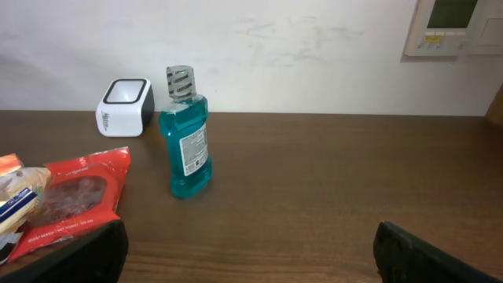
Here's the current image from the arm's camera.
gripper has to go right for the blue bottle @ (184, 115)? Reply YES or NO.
NO
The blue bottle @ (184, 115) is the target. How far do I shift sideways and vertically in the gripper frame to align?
left 7.8 centimetres, down 2.7 centimetres
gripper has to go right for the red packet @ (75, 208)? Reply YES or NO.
NO
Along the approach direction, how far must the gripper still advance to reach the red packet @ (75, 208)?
16.5 centimetres
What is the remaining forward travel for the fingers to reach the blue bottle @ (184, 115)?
21.4 centimetres
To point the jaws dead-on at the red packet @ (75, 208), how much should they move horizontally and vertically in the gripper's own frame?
left 20.6 centimetres, down 12.6 centimetres
